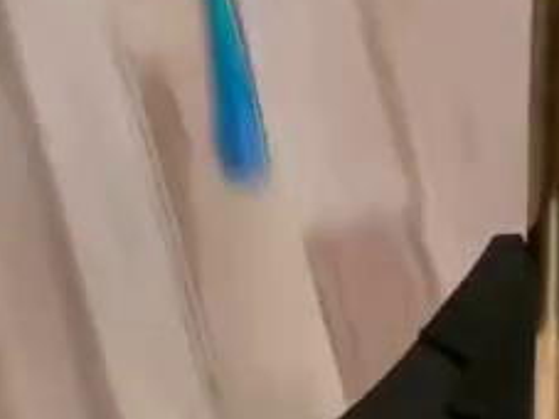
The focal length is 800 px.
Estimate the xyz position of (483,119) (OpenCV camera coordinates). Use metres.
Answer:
(0.057, -0.025, 0.217)

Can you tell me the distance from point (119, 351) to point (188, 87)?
0.316ft

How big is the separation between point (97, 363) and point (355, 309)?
10.4 cm

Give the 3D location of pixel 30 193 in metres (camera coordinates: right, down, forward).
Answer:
(-0.083, -0.007, 0.307)

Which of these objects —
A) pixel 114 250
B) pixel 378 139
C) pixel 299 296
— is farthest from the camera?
pixel 114 250

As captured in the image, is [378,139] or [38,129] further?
[38,129]

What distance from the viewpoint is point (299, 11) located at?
0.788 ft

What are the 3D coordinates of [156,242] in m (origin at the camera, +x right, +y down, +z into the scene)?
(-0.038, 0.010, 0.283)

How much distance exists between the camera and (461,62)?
21.7 centimetres

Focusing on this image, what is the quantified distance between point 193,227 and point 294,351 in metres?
0.052

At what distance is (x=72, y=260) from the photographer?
0.303m

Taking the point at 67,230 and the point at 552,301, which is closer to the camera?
the point at 552,301

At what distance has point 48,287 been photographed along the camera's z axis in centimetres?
31.1

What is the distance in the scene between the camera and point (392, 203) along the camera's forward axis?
0.236 m

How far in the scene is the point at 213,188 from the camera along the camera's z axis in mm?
267

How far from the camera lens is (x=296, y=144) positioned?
0.249 meters

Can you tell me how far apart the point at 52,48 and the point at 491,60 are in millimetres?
153

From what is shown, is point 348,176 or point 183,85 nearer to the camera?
point 348,176

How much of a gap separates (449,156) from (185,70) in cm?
9.1

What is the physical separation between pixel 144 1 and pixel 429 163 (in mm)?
108

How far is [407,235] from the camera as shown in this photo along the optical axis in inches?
9.28

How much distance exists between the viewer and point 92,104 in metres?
0.286

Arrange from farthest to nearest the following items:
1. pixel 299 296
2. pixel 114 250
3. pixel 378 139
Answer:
1. pixel 114 250
2. pixel 299 296
3. pixel 378 139
